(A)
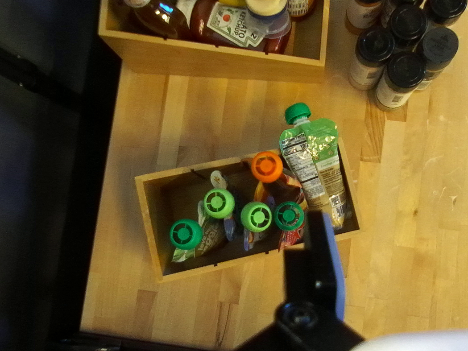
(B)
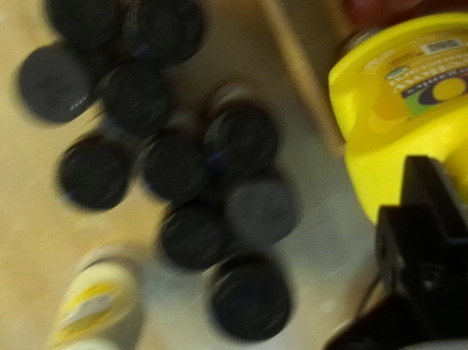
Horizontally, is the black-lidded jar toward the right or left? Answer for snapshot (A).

right

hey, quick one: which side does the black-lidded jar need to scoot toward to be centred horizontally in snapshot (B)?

right

